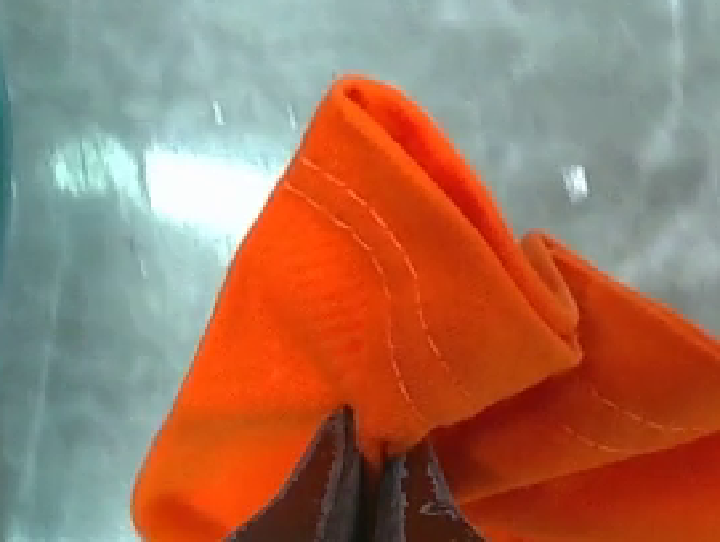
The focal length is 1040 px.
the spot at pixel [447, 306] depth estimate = 141 mm
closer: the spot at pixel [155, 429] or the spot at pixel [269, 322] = the spot at pixel [269, 322]
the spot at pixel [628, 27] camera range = 303 mm
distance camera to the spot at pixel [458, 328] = 142 mm
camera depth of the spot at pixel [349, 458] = 126 mm
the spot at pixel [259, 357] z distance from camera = 154 mm
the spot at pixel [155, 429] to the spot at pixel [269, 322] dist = 160 mm
